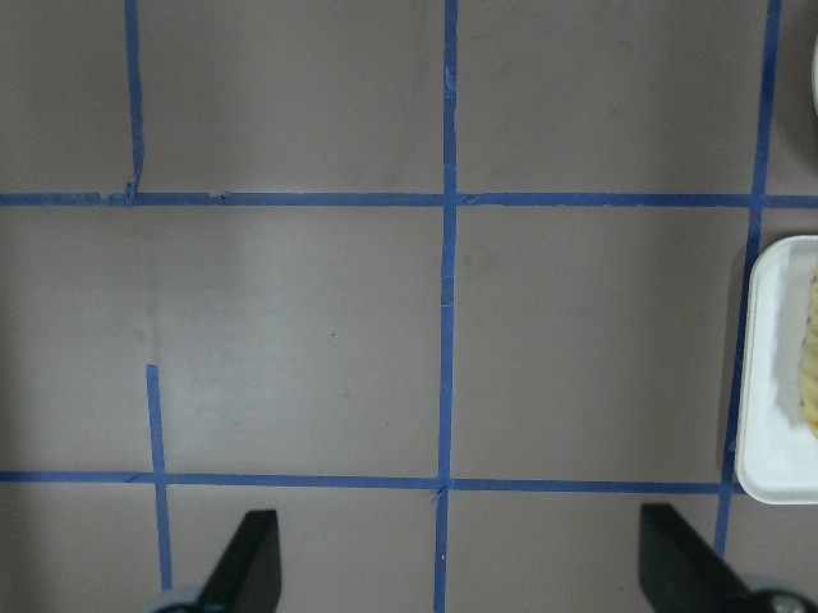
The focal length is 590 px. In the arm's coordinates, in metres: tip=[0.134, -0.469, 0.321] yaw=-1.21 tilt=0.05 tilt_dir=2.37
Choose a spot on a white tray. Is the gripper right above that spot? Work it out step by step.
White tray: pixel (776, 454)
Where the gripper would land: (444, 332)
Gap right in the picture ≈ 0.275 m
Gap up in the picture ≈ -0.106 m
Picture right, in the arm's axes = (cos(yaw), sin(yaw)) = (cos(-1.21), sin(-1.21)) = (0.353, -0.936)
Picture up, in the arm's axes = (-sin(yaw), cos(yaw)) = (0.936, 0.353)
Move = gap right × picture right + gap up × picture up = 0.275 × (0.353, -0.936) + (-0.106) × (0.936, 0.353) = (-0.002, -0.295) m
Goal = tip + move = (0.134, -0.469) + (-0.002, -0.295) = (0.132, -0.764) m
Length of the move = √((-0.002)² + (-0.295)²) = 0.295 m
Lined up (within 0.02 m)? 0.295 ≥ 0.02, so no
